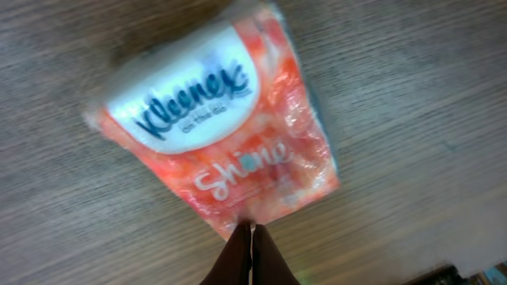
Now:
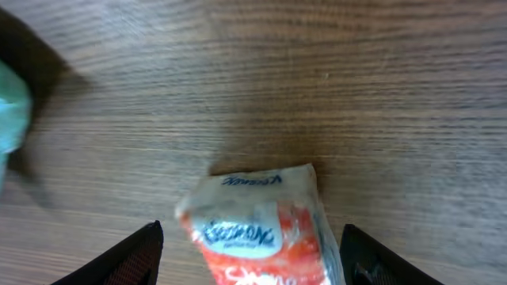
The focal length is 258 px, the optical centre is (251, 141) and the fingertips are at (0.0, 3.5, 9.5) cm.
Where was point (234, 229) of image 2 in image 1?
[187, 90]
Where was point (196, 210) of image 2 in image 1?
[122, 89]
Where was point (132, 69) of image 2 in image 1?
out of view
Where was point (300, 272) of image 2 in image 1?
[288, 121]
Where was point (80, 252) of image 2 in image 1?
out of view
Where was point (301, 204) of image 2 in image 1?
[262, 14]
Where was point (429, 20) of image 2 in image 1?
out of view
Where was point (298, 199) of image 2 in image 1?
[256, 9]
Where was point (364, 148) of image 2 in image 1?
out of view
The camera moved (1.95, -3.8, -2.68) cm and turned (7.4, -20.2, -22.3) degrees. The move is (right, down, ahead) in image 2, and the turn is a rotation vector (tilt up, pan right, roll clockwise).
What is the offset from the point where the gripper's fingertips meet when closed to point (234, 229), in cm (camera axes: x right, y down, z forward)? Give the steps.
Match in image 1: (187, 90)
Lens distortion: small
Corrected for the turn = (187, 90) rotated by (-7.4, 20.2, 22.3) degrees = (295, 122)
Shift in y = 122 - 229 = -107 px
Pixels from centre = 122 - 141 = -19 px
Depth = (focal length * move down - pixels from centre * move ahead) / shift = (258 * (-3.8) - (-19) * (-2.68)) / (-107) = (-980.4 - 50.92) / (-107) = -1031.32 / (-107) = 9.6 cm
Right of the camera = (x - centre x) * depth / focal length = (234 - 251) * 9.6 / 258 = -0.6 cm
Down from the camera = (y - centre y) * depth / focal length = (229 - 141) * 9.6 / 258 = 3.3 cm
From the fingertips = (right, down, depth) - fingertips = (-0.6, 3.3, 9.6) - (0.0, 3.5, 9.5) = (-0.6, -0.2, 0.1) cm
Between the fingers? yes
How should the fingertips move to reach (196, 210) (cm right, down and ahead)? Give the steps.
Match in image 1: (122, 89)
Lens distortion: small
Corrected for the turn = (122, 89) rotated by (-7.4, 20.2, 22.3) degrees = (241, 102)
Shift in y = 102 - 210 = -108 px
Pixels from centre = 102 - 141 = -39 px
Depth = (focal length * move down - pixels from centre * move ahead) / shift = (258 * (-3.8) - (-39) * (-2.68)) / (-108) = (-980.4 - 104.52) / (-108) = -1084.92 / (-108) = 10.0 cm
Right of the camera = (x - centre x) * depth / focal length = (196 - 251) * 10.0 / 258 = -2.1 cm
Down from the camera = (y - centre y) * depth / focal length = (210 - 141) * 10.0 / 258 = 2.7 cm
From the fingertips = (right, down, depth) - fingertips = (-2.1, 2.7, 10.0) - (0.0, 3.5, 9.5) = (-2.1, -0.8, 0.5) cm
Between the fingers? maybe
